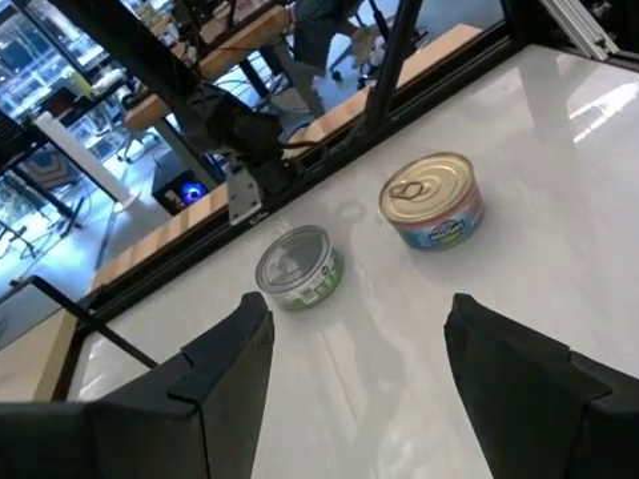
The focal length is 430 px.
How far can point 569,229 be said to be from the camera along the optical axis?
1.062ft

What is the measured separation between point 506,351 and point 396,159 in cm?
45.4

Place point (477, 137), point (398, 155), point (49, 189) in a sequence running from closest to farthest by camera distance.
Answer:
1. point (477, 137)
2. point (398, 155)
3. point (49, 189)

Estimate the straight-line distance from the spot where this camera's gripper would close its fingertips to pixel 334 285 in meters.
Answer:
0.30

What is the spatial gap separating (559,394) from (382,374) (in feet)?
0.90

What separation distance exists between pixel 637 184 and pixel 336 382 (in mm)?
272

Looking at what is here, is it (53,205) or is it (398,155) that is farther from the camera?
(53,205)

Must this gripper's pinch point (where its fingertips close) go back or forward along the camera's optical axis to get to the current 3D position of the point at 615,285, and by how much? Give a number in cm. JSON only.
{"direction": "forward", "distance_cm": 16.8}

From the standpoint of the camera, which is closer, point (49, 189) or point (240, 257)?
point (240, 257)

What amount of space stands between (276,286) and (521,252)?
215 mm

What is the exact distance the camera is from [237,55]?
173.4 cm

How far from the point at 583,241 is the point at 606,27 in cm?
39.3

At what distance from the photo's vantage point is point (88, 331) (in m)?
0.62

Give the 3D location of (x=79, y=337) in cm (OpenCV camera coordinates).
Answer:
(-34.6, 14.1, 61.3)

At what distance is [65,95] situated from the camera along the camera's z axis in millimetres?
3473

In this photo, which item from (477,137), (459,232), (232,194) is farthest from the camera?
(232,194)

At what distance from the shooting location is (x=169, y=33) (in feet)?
5.60

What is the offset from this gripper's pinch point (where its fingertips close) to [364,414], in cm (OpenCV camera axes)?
(2.2, 10.6, 19.9)

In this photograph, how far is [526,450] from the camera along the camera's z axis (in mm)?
71

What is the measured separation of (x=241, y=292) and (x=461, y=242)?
25.0 centimetres

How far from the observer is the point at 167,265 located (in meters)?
0.61

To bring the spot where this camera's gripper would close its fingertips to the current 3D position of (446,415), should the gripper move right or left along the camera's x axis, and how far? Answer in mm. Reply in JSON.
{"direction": "right", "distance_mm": 72}

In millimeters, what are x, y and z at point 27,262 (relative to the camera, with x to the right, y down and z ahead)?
(-2560, 204, 3731)

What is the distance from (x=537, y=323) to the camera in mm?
287

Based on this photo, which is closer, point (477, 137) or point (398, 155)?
point (477, 137)

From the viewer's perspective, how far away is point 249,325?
86mm

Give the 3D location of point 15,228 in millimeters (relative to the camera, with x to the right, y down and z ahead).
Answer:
(-2799, -104, 3919)
